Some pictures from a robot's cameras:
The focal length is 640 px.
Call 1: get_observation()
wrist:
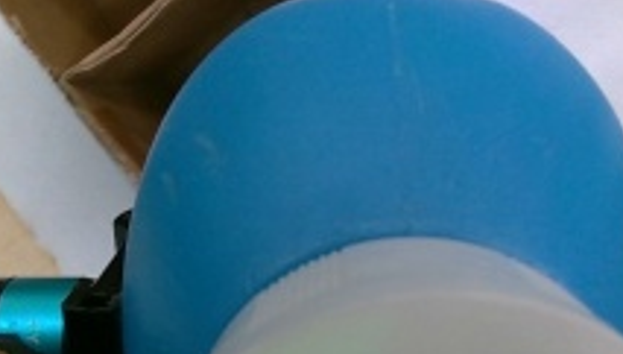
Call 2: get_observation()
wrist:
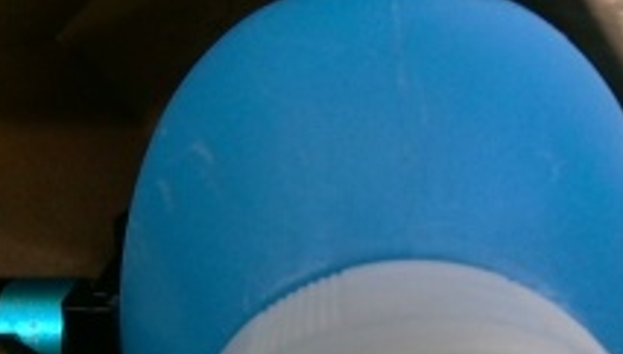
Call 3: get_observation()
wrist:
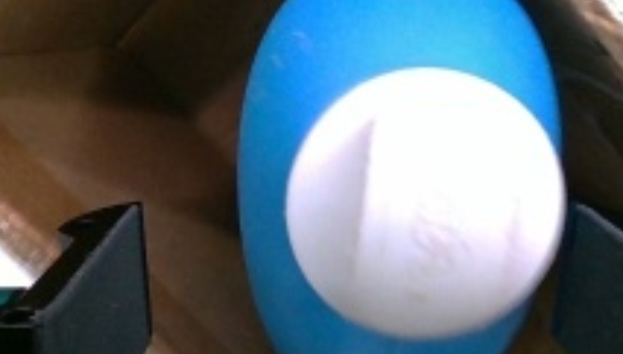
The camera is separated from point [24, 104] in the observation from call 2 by 6.7 inches.
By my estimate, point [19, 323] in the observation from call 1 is 3.9 inches from the camera.
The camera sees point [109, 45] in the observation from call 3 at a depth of 9.8 inches.
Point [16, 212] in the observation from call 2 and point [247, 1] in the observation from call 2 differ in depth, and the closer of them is point [16, 212] in the observation from call 2.
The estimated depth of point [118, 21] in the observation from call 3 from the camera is 9.2 inches.
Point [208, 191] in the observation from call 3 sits 8.5 inches from the camera.
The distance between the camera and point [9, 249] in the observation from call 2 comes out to 4.9 inches.
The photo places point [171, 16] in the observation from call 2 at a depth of 8.9 inches.
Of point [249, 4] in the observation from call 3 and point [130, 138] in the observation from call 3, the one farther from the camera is point [249, 4] in the observation from call 3.
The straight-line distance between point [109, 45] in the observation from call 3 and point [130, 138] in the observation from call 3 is 2.8 inches.
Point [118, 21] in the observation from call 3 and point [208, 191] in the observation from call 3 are 2.8 inches apart.
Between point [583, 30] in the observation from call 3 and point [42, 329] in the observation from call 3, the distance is 3.5 inches.
